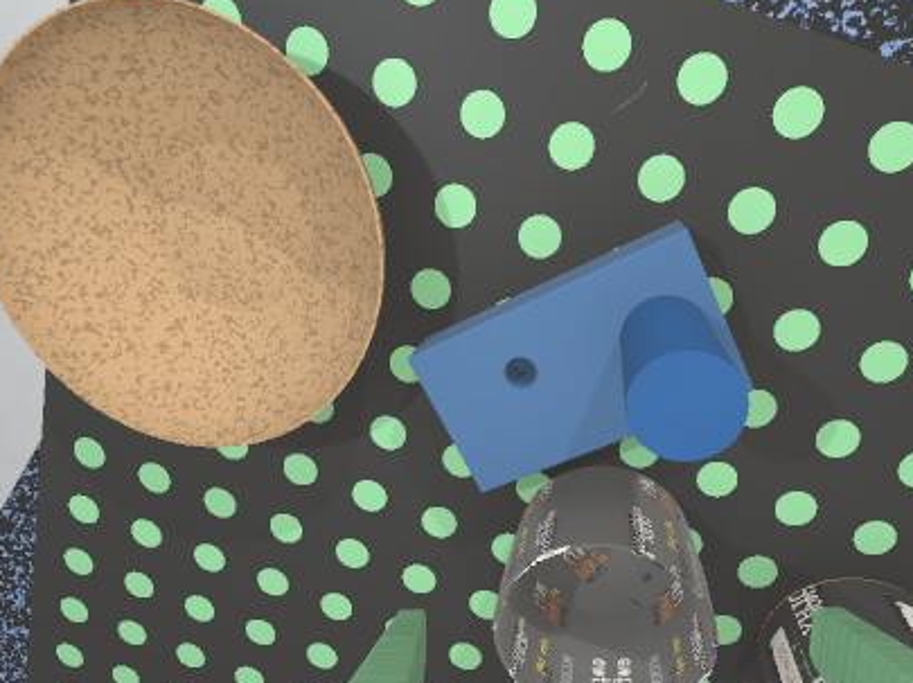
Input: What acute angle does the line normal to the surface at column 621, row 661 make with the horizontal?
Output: about 2 deg
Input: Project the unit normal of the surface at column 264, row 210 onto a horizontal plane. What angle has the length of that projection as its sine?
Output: about 0 deg
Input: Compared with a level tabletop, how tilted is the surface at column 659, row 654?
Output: about 88 deg
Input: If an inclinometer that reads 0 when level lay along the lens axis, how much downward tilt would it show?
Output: about 69 deg
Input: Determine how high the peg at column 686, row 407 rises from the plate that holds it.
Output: about 2.5 in
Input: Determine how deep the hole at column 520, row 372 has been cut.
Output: about 0.7 in
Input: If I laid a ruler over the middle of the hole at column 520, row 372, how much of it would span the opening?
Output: about 0.5 in
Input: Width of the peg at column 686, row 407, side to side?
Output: about 1.2 in
